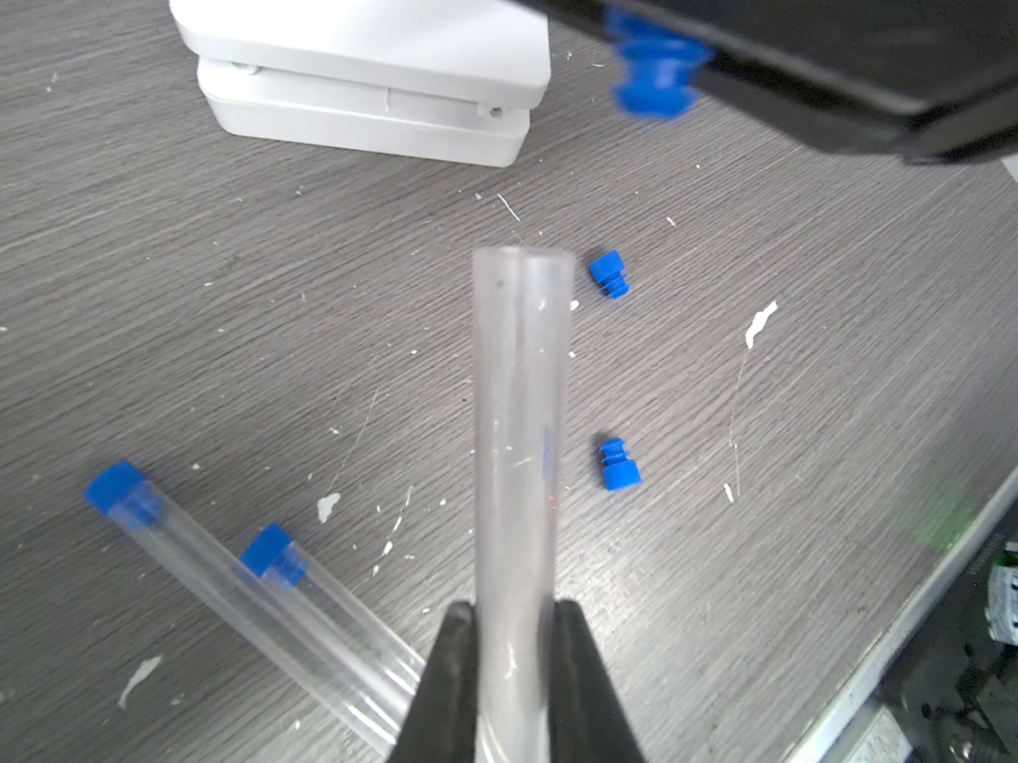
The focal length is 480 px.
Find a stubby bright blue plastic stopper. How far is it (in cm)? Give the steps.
Location: (267, 556)
Edges: (255, 539), (298, 582)
Apparent size = sqrt((298 - 255)**2 + (582 - 539)**2) = 61 px
Physical size ~ 2.1 cm
Distance = focal length * physical size / apparent size = 480 * 2.1 / 61 = 16.5 cm
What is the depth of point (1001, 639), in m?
0.24
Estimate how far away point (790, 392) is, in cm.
26.5
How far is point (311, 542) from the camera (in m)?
0.18
